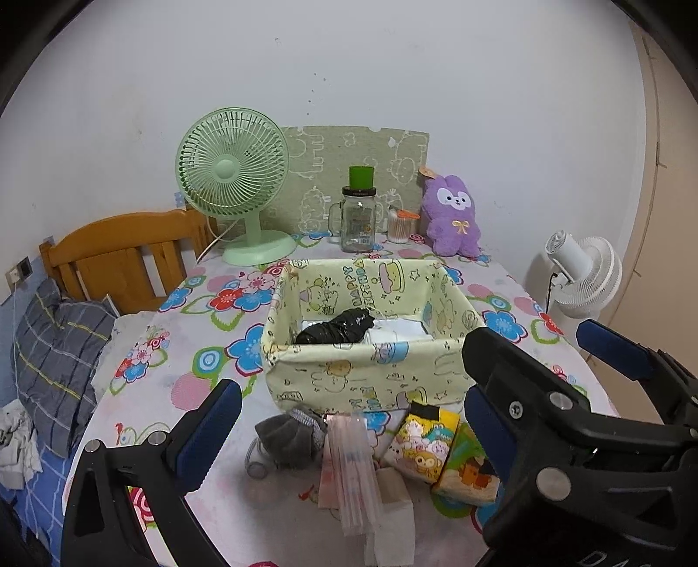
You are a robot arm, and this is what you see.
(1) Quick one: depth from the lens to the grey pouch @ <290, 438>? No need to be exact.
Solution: Roughly 196 mm.
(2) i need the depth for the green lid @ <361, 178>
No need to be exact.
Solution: Roughly 502 mm.
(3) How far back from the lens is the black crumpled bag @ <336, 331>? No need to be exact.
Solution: Roughly 299 mm.
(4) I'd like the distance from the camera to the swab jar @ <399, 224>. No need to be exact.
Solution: Roughly 610 mm.
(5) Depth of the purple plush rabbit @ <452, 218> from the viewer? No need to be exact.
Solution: Roughly 562 mm.
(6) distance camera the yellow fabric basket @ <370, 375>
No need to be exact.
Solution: Roughly 217 mm.
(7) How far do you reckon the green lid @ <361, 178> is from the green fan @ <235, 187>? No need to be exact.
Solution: Roughly 248 mm.
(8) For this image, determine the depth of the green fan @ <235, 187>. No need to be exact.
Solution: Roughly 402 mm.
